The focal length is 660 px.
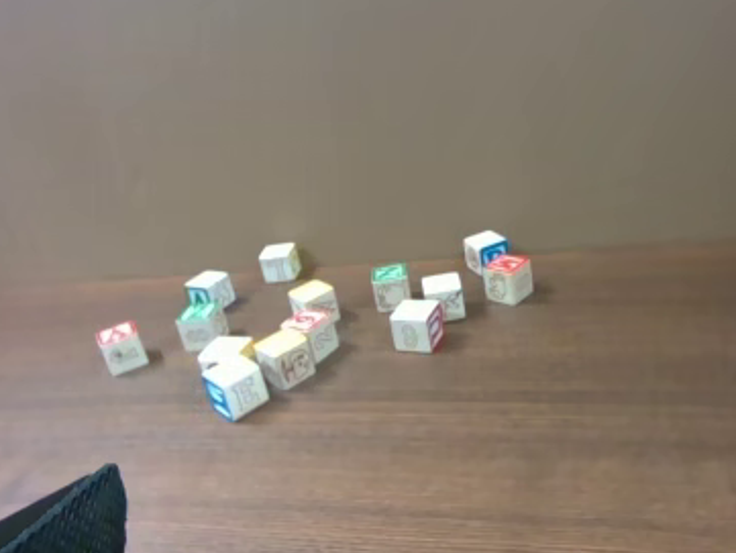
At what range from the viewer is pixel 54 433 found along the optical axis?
511 mm

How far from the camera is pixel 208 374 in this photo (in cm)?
47.5

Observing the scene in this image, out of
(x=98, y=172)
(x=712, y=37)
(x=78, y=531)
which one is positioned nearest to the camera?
(x=78, y=531)

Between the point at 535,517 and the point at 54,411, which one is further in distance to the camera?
the point at 54,411

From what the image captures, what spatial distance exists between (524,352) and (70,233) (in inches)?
21.32

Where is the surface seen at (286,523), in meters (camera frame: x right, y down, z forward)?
(-0.043, 0.136, 0.373)

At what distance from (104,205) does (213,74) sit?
20.4cm

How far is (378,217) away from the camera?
65.6cm

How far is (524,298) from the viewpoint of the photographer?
543mm

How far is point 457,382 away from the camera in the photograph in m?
0.458

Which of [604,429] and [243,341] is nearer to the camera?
[604,429]

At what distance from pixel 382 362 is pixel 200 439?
0.137 meters

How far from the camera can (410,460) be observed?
0.396 m

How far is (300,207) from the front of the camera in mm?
675

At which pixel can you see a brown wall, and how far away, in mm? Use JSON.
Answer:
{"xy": [451, 66], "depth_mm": 568}

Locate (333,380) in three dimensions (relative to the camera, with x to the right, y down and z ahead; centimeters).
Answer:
(-2.4, 7.6, 49.5)

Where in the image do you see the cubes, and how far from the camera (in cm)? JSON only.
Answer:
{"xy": [308, 317], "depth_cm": 52.9}

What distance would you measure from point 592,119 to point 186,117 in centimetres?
38.6

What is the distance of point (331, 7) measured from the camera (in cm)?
57.4
